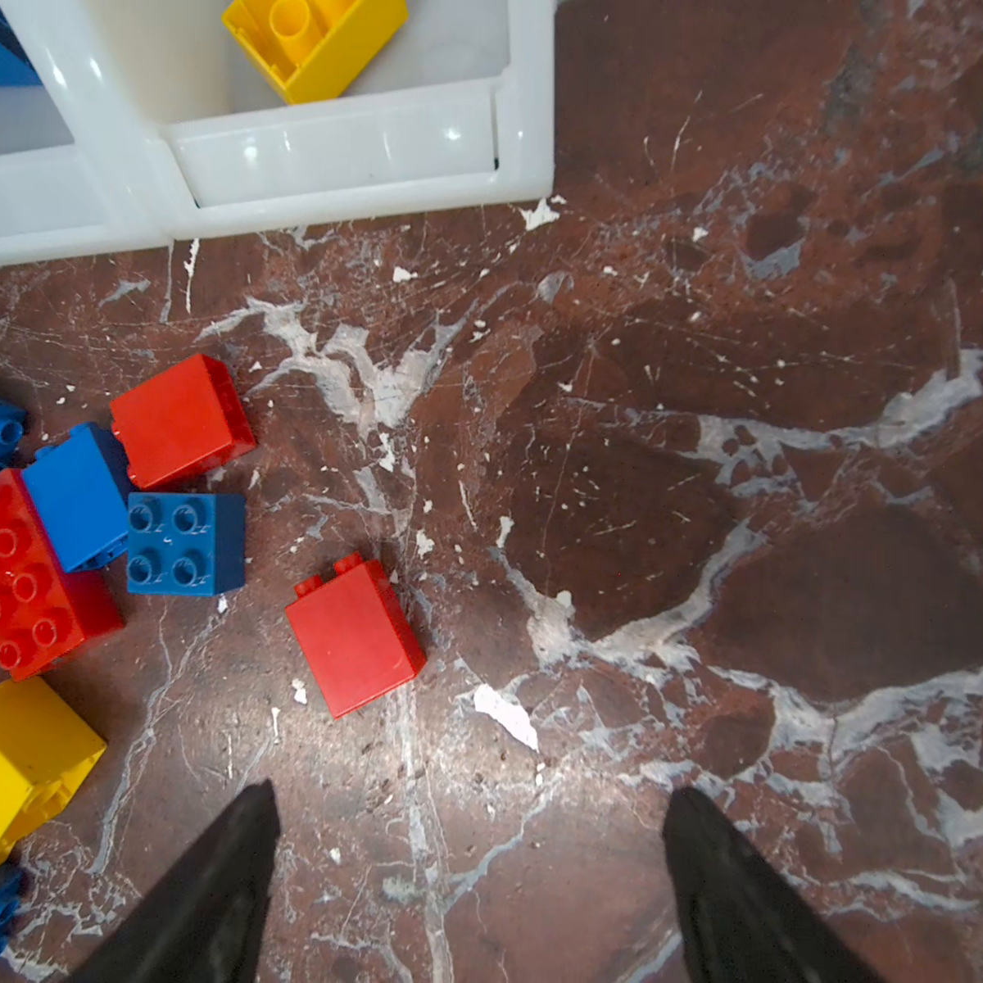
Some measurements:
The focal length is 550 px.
Operator: Before the grasp: does the red lego seen at x=349, y=622 fit within a 0.02 m grip aperture? Reply YES or NO.
Robot: NO.
Operator: What depth would a depth sensor at the camera report for the red lego seen at x=349, y=622?
Robot: Roughly 0.18 m.
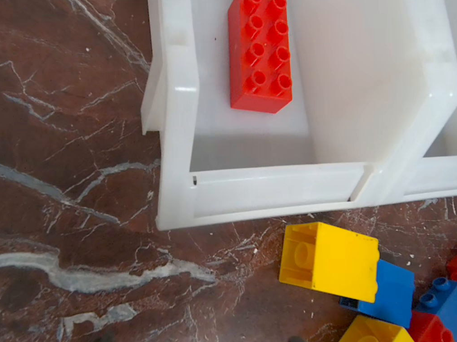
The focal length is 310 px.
Operator: Before the grasp: does the yellow lego seen at x=331, y=257 fit within a 0.02 m grip aperture? Reply YES or NO.
Robot: NO.
Operator: What depth would a depth sensor at the camera report for the yellow lego seen at x=331, y=257?
Robot: Roughly 0.16 m.
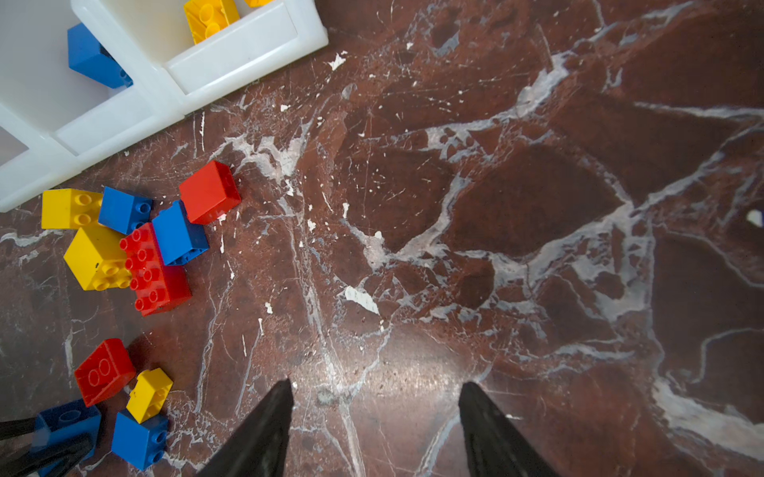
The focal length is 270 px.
Operator: What depth would a depth sensor at the camera report for the small square blue plastic brick seen at x=139, y=439?
Robot: Roughly 0.22 m.
